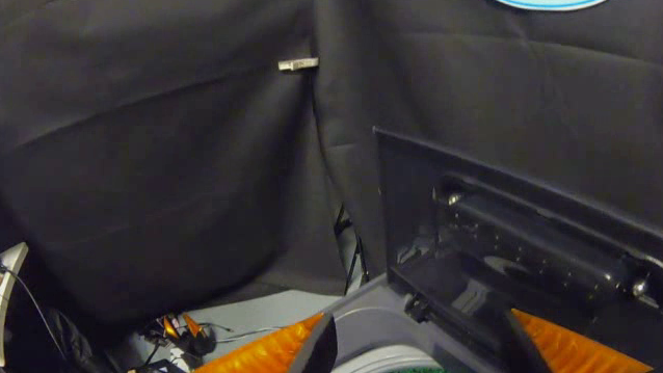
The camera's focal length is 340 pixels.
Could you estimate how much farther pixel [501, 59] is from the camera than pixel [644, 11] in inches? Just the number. 9.5
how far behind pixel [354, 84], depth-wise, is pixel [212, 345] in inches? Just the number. 11.0
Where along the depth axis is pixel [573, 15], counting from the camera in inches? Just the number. 13.9
